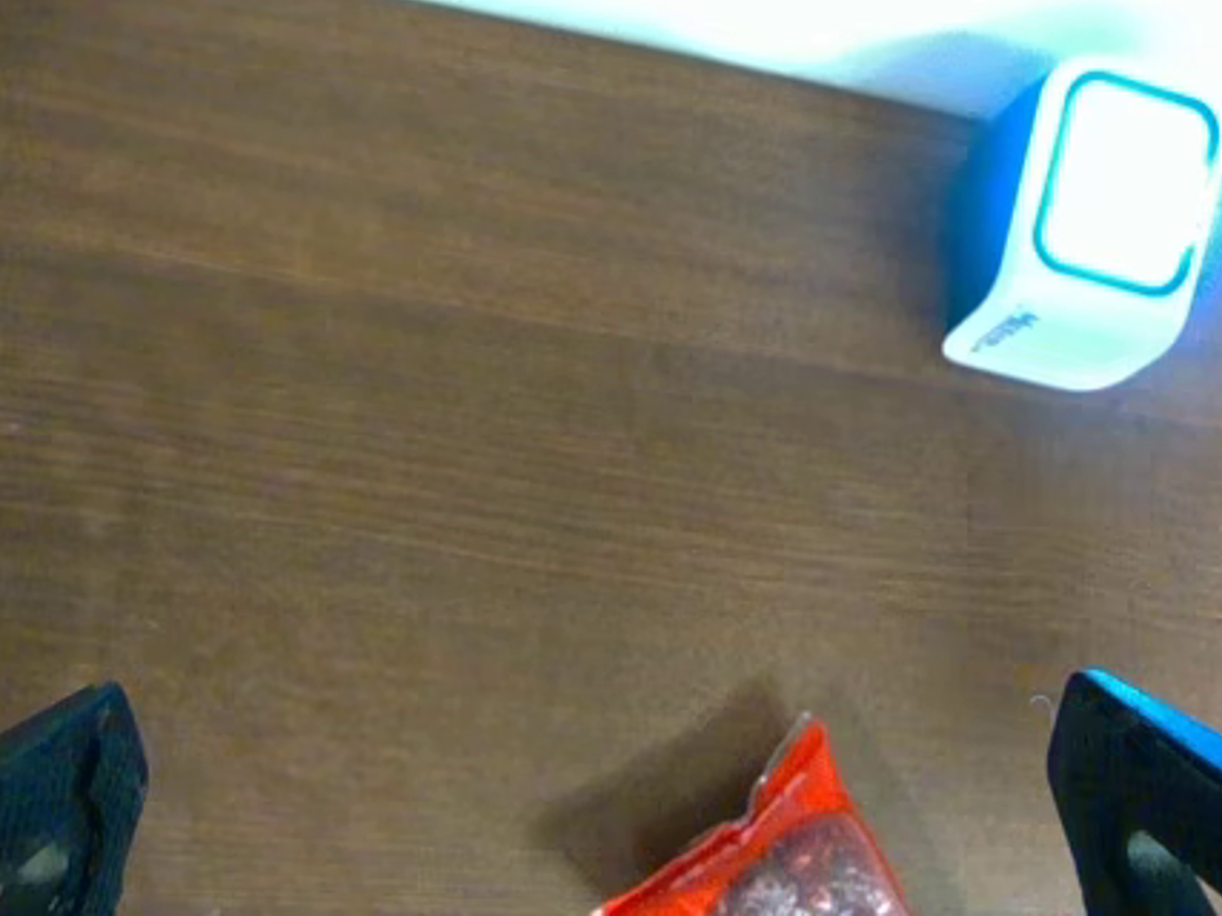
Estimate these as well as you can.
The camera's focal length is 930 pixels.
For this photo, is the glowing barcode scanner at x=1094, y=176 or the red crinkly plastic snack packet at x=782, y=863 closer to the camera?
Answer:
The closer one is the red crinkly plastic snack packet.
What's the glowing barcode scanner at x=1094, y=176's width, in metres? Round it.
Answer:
roughly 0.11 meters
